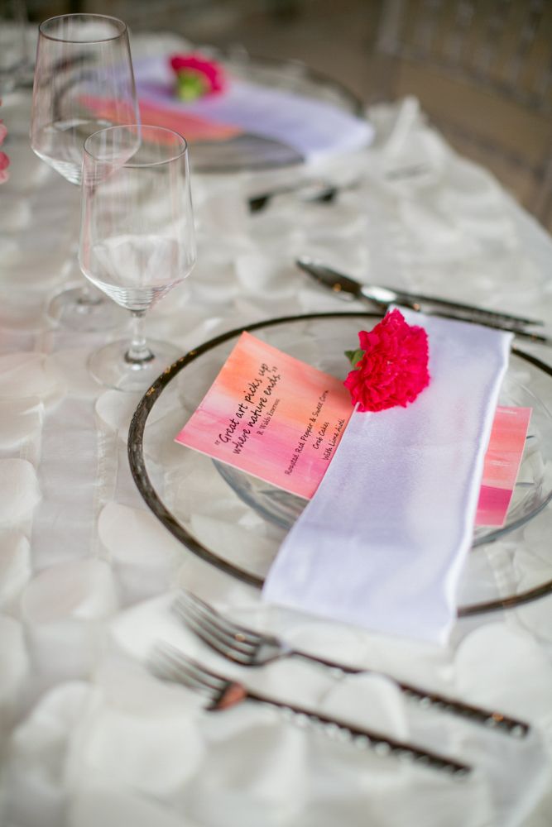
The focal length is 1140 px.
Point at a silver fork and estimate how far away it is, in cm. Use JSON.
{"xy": [276, 648], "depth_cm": 57.6}
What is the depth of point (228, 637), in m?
0.58
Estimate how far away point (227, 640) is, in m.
0.58
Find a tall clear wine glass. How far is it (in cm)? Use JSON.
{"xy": [78, 113], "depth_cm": 80.3}
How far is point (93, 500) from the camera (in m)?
0.66
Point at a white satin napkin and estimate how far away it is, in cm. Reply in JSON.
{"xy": [400, 499], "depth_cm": 63.5}
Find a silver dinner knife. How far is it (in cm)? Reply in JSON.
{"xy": [417, 300], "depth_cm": 83.1}
